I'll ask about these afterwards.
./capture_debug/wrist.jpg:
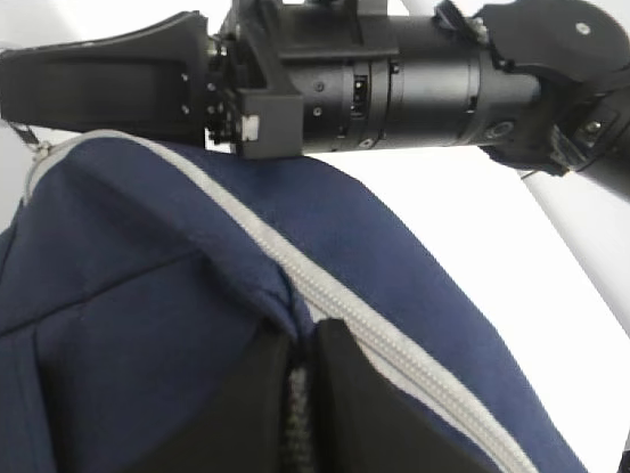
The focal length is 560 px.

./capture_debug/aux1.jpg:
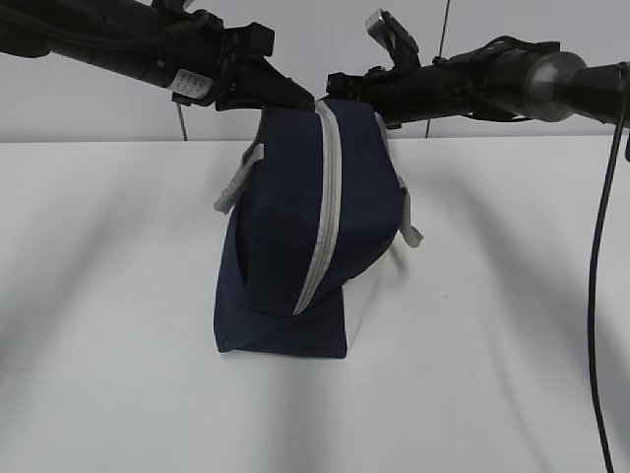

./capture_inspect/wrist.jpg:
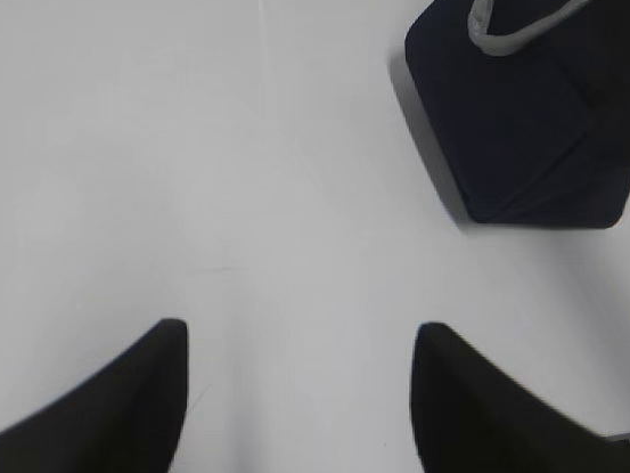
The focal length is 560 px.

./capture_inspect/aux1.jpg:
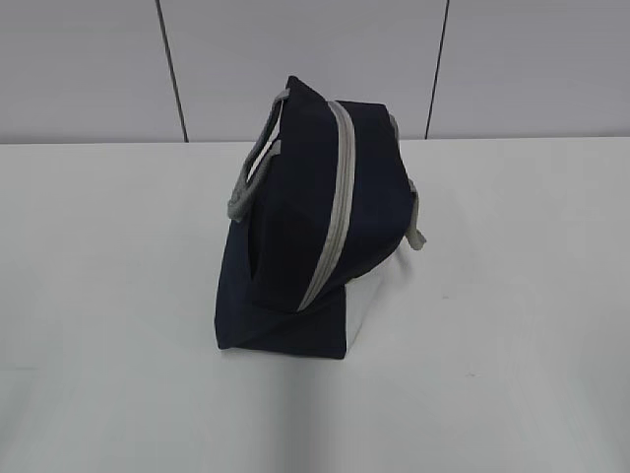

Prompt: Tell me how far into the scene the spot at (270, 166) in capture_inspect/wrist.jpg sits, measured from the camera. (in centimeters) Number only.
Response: 48.9

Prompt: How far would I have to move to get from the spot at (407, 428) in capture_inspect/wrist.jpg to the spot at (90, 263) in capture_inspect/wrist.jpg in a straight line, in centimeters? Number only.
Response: 25.2

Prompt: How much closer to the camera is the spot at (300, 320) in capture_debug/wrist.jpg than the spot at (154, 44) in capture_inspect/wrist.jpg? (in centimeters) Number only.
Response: 46.3

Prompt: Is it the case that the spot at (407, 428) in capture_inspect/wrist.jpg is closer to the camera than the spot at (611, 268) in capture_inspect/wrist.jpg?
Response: Yep

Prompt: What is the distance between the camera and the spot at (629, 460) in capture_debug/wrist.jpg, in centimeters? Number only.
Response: 113.1

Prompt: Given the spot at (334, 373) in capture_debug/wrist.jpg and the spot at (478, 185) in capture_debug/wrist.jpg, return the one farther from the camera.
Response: spot at (478, 185) in capture_debug/wrist.jpg

